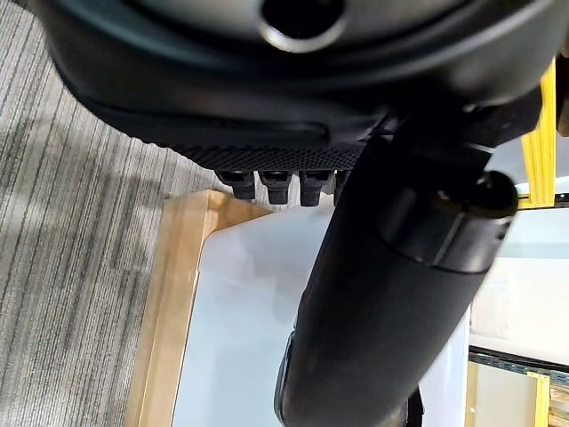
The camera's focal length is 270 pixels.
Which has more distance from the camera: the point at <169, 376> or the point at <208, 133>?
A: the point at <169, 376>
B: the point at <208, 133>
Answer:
A
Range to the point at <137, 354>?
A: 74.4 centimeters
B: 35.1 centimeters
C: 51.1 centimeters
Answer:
C
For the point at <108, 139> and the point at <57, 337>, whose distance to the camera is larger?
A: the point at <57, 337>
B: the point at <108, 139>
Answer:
B
